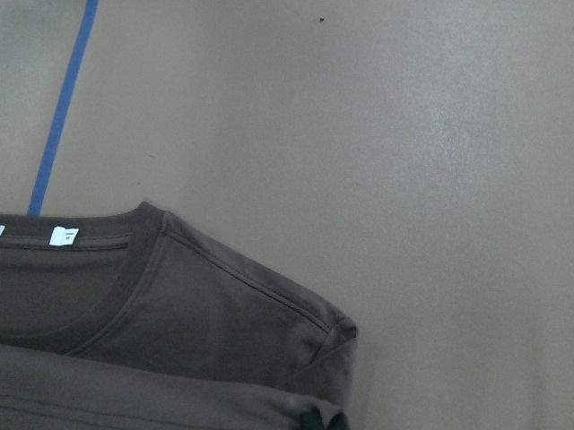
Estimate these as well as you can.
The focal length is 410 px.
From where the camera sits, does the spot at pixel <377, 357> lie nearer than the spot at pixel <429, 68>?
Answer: Yes
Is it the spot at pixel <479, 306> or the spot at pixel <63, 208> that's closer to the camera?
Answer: spot at pixel <479, 306>
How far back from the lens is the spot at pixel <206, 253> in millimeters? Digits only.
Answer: 270
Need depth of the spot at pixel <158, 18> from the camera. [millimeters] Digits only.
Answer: 321
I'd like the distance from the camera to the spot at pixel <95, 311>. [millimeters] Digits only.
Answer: 272
